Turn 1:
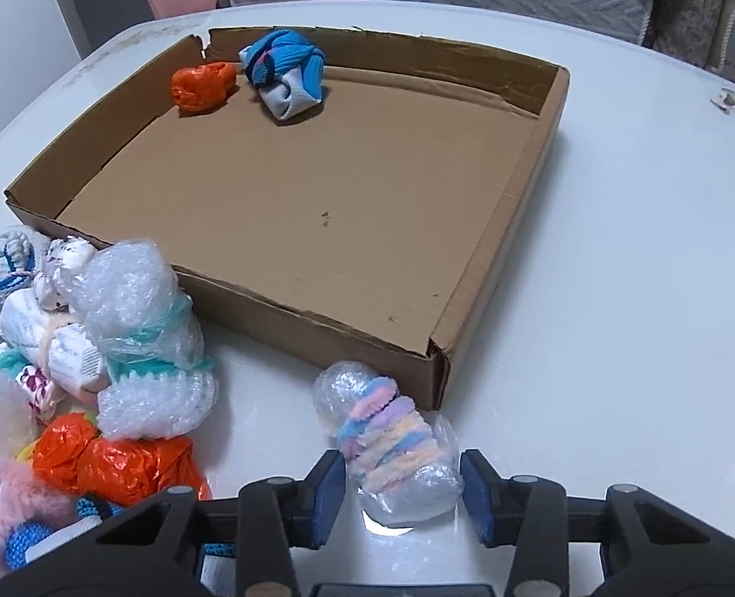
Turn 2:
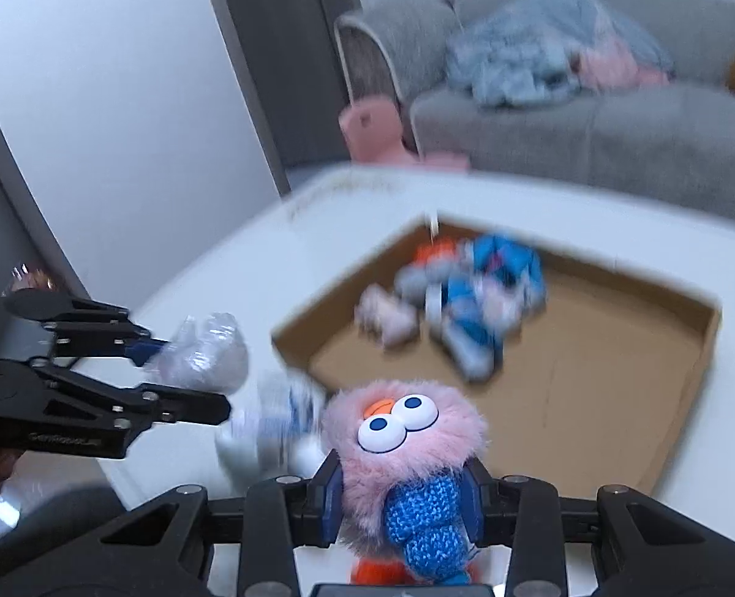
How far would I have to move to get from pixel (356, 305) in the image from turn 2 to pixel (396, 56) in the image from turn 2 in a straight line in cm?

122.2 cm

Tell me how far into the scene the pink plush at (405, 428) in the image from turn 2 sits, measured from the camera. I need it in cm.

12.6 cm

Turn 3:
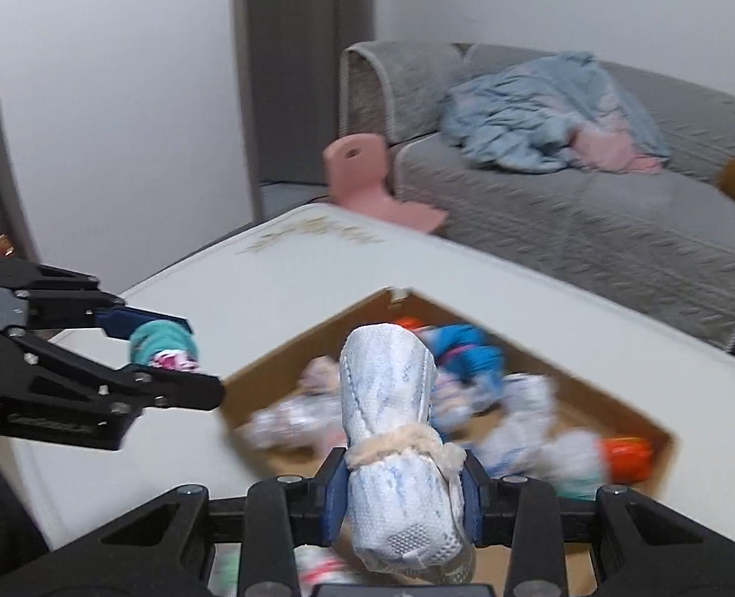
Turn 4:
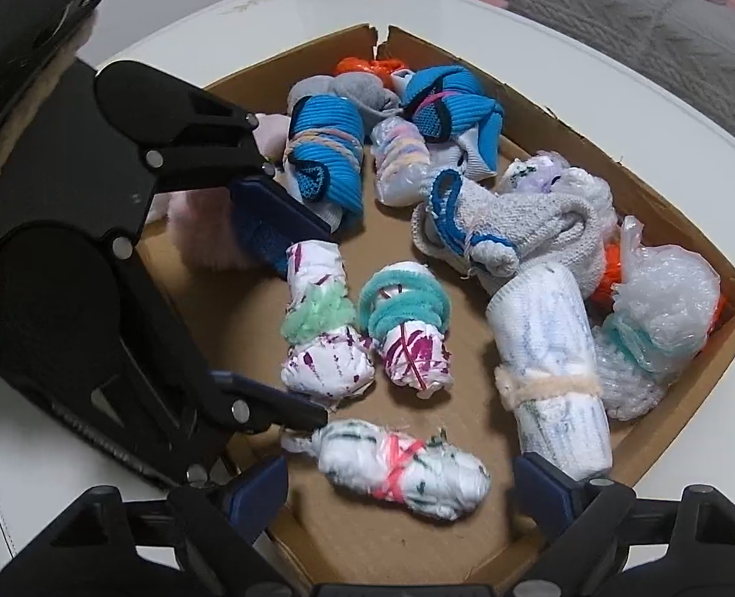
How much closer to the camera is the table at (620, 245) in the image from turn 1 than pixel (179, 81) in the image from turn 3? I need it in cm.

108.4 cm

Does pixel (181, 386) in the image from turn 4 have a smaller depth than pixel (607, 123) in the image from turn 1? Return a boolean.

True

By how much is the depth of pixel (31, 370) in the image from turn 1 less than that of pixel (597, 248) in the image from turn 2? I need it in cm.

27.3 cm

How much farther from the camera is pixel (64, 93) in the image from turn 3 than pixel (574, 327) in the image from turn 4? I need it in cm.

83.9 cm

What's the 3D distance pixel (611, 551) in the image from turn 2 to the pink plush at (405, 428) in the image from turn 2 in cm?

7.1 cm

